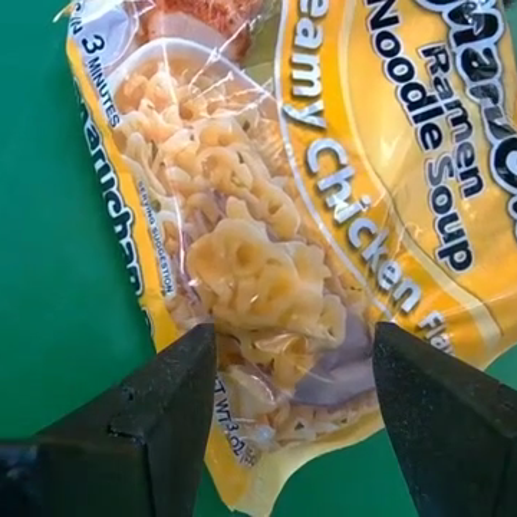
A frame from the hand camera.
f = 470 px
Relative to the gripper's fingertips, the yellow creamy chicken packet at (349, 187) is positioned 1.4 centimetres to the right, 3.3 centimetres up and 2.0 centimetres forward.
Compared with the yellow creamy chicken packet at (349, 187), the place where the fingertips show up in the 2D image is lower.
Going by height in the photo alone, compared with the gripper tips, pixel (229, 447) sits lower.
